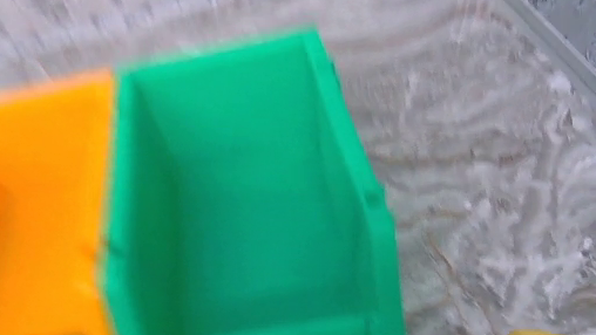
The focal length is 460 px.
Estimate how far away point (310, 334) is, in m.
0.198
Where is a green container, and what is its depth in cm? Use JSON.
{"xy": [252, 262], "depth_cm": 26.9}
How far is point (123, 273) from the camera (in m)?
0.194
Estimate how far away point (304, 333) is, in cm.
19.9
